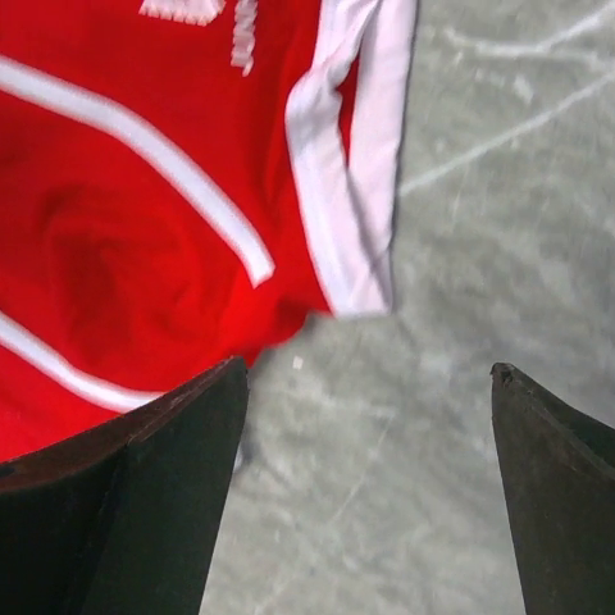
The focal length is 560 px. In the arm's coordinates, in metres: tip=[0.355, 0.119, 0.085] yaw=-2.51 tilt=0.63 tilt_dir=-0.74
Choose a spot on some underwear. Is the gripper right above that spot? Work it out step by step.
Underwear: pixel (118, 192)
Spot straight below the gripper: (400, 305)
Gap right in the picture ≈ -0.106 m
Gap up in the picture ≈ 0.044 m
Picture right, in the arm's axes = (cos(yaw), sin(yaw)) = (cos(-2.51), sin(-2.51)) = (-0.807, -0.590)
Picture up, in the arm's axes = (-sin(yaw), cos(yaw)) = (0.590, -0.807)
Move = gap right × picture right + gap up × picture up = -0.106 × (-0.807, -0.590) + 0.044 × (0.590, -0.807) = (0.112, 0.027) m
Goal = tip + move = (0.355, 0.119) + (0.112, 0.027) = (0.467, 0.146) m
Length of the move = √(0.112² + 0.027²) = 0.115 m
Lined up (within 0.02 m)? 0.115 ≥ 0.02, so no
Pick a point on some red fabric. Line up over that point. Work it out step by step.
Red fabric: pixel (35, 204)
Spot straight below the gripper: (400, 305)
Gap right in the picture ≈ -0.146 m
Gap up in the picture ≈ 0.040 m
Picture right, in the arm's axes = (cos(yaw), sin(yaw)) = (cos(-2.51), sin(-2.51)) = (-0.807, -0.590)
Picture up, in the arm's axes = (-sin(yaw), cos(yaw)) = (0.590, -0.807)
Move = gap right × picture right + gap up × picture up = -0.146 × (-0.807, -0.590) + 0.040 × (0.590, -0.807) = (0.141, 0.054) m
Goal = tip + move = (0.355, 0.119) + (0.141, 0.054) = (0.496, 0.173) m
Length of the move = √(0.141² + 0.054²) = 0.151 m
Lined up before moving (within 0.02 m)? 0.151 ≥ 0.02, so no
